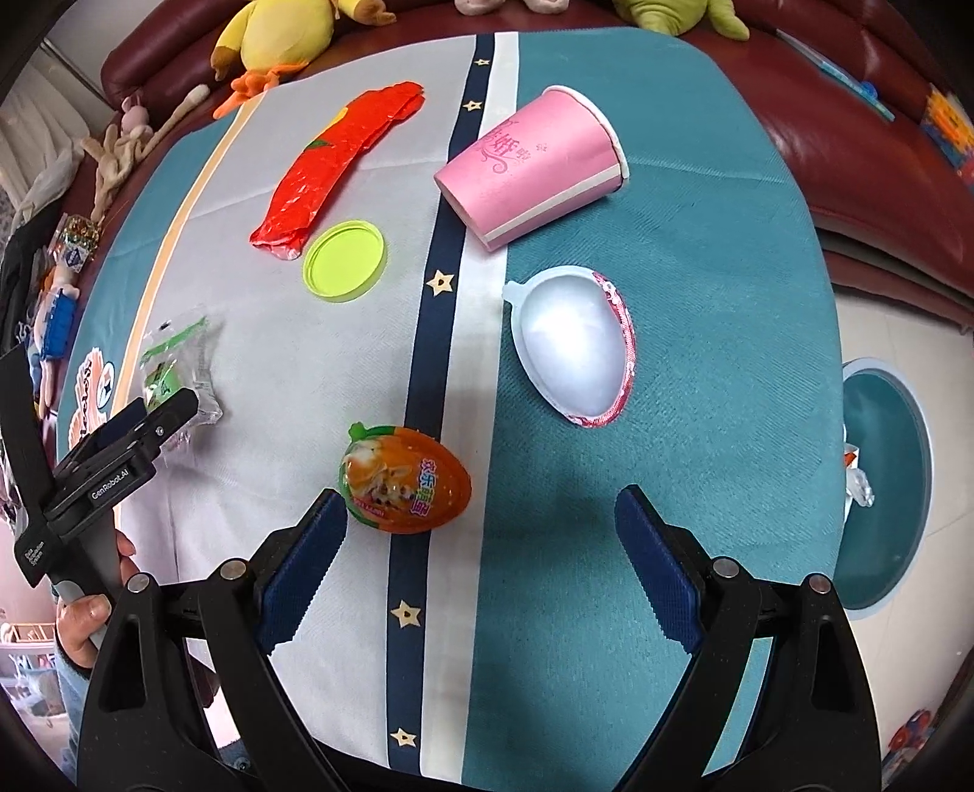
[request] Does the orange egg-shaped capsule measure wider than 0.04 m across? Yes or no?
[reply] yes
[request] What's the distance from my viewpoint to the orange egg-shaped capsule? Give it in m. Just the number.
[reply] 0.162
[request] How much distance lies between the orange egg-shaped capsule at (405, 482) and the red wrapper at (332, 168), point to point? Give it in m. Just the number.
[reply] 0.220
